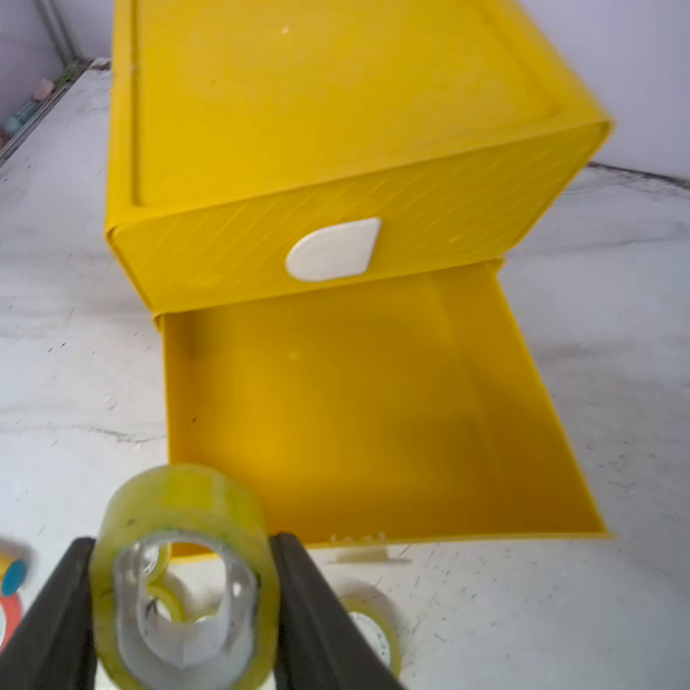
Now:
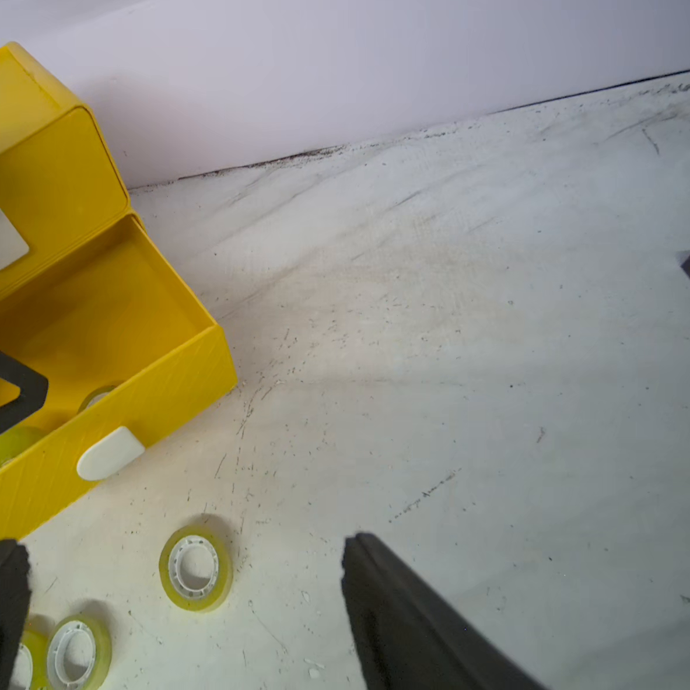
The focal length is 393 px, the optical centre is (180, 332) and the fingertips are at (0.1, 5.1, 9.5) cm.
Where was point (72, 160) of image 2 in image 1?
[512, 184]
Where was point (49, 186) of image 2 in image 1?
[453, 209]
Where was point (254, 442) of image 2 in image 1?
[459, 545]
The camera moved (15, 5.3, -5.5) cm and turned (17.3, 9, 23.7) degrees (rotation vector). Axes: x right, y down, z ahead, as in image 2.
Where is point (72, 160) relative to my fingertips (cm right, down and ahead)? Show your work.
Match in image 1: (512, 184)
Lens distortion: small
Without the rotation = (512, 184) rotated by (-17.3, -9, -23.7) degrees = (347, 228)
Disparity in x = 347 − 72 = 275 px
Pixels from centre = 347 − 180 = 167 px
Depth = (focal length × move right − pixels from centre × move ahead) / disparity = (393 × 15 − 167 × (-5.5)) / 275 = (5895 − (-918.5)) / 275 = 6813.5 / 275 = 24.8 cm
Right of the camera ≈ -6.8 cm
Down from the camera ≈ -10.2 cm
Offset = (right, down, depth) − fingertips = (-6.8, -10.2, 24.8) − (0.1, 5.1, 9.5) = (-6.9, -15.3, 15.3) cm
Would the fingertips close on that exact spot? no
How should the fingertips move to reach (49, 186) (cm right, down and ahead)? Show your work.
Match in image 1: (453, 209)
Lens distortion: small
Without the rotation = (453, 209) rotated by (-17.3, -9, -23.7) degrees = (317, 261)
Disparity in x = 317 − 49 = 268 px
Pixels from centre = 317 − 180 = 137 px
Depth = (focal length × move right − pixels from centre × move ahead) / disparity = (393 × 15 − 137 × (-5.5)) / 268 = (5895 − (-753.5)) / 268 = 6648.5 / 268 = 24.8 cm
Right of the camera ≈ -8.3 cm
Down from the camera ≈ -8.6 cm
Offset = (right, down, depth) − fingertips = (-8.3, -8.6, 24.8) − (0.1, 5.1, 9.5) = (-8.4, -13.7, 15.3) cm
Would the fingertips close on that exact spot? no
